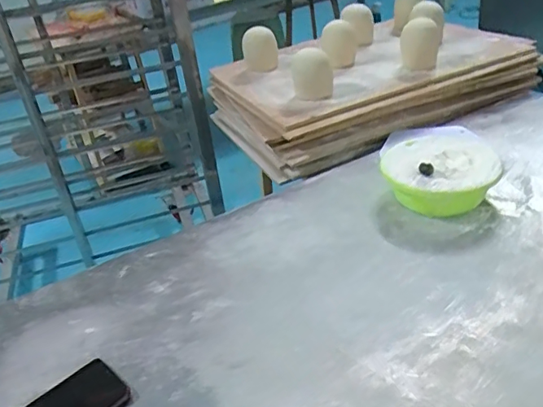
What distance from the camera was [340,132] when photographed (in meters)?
1.01

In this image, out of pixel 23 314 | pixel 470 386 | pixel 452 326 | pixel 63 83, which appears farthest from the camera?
pixel 63 83

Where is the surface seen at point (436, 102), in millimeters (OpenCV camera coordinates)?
(332, -203, 1048)

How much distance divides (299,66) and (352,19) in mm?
211

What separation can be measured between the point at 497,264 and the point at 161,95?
5.688ft

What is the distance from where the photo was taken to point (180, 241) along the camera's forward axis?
0.80 meters

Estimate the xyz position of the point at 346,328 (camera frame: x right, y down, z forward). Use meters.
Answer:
(0.089, 0.148, 0.621)

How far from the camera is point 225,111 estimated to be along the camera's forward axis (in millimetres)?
1318

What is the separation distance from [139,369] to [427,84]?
30.54 inches

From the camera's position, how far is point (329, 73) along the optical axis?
101.7cm

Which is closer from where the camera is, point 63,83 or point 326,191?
point 326,191

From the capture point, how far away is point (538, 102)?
1.05 metres

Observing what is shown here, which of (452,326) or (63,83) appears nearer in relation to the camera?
(452,326)

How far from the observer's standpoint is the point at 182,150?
7.838 ft

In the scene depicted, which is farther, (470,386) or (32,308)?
(32,308)

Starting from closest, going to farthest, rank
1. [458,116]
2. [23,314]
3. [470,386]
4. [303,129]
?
1. [470,386]
2. [23,314]
3. [303,129]
4. [458,116]

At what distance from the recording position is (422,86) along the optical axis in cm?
104.1

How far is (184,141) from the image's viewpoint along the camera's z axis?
7.707ft

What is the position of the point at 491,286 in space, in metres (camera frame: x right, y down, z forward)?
(0.270, 0.101, 0.641)

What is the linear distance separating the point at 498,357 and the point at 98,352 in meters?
0.45

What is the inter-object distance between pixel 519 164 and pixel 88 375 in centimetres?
73.3

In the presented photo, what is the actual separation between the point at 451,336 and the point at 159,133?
6.451ft

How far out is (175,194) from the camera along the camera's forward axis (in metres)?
2.35
